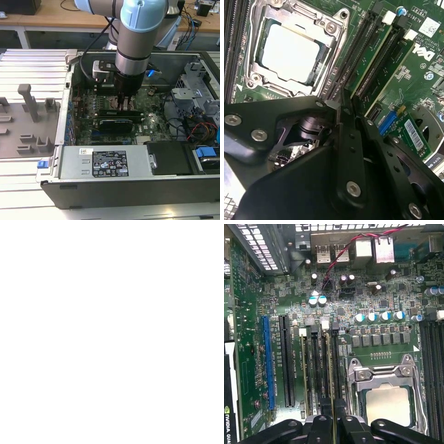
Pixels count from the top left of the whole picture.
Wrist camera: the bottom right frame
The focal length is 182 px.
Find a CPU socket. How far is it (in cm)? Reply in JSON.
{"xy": [387, 400], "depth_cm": 17.9}
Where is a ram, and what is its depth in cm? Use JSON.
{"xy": [330, 370], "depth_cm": 16.3}
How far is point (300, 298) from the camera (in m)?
0.186
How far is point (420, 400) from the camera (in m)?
0.185
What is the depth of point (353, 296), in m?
0.188
